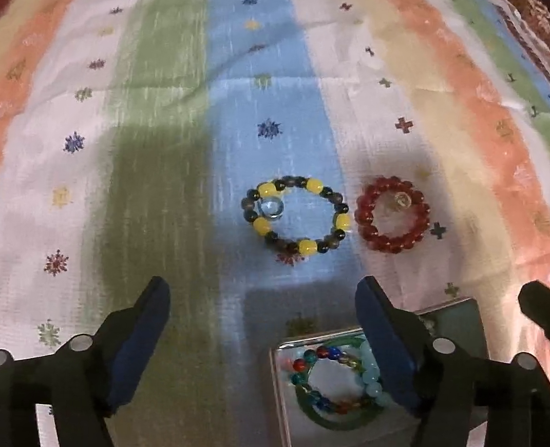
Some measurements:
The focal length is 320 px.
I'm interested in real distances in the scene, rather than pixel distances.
Straight-line distance, pixel (107,14) to pixel (166,245): 35.0 cm.
Out of pixel (210,366) and pixel (244,189), closest to the camera is pixel (210,366).
By my estimate, pixel (107,14) is 31.8 cm from the camera.
Along the depth axis, pixel (107,6) lies beyond pixel (166,245) by 9.7 cm.
Pixel (295,215) has a depth from the camera of 25.5 cm.
From the lens, pixel (12,331) is about 17.5 cm away.
